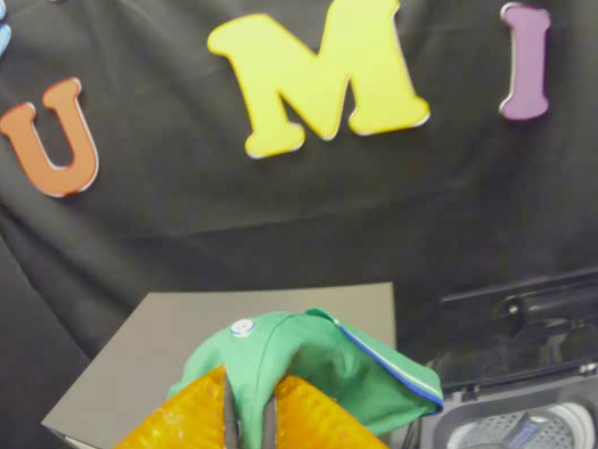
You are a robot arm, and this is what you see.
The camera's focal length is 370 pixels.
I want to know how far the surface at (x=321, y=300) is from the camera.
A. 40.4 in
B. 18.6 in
B

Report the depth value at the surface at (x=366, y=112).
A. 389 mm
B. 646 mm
B

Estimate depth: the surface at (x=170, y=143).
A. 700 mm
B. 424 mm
A

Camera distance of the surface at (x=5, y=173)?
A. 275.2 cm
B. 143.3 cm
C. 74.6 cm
C

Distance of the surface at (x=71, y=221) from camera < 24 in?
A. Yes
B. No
B

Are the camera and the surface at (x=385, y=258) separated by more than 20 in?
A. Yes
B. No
A

